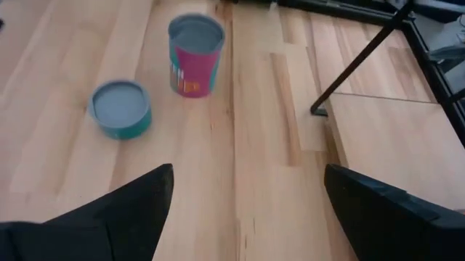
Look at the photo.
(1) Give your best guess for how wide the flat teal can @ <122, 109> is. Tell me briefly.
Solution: Approximately 6.3 cm.
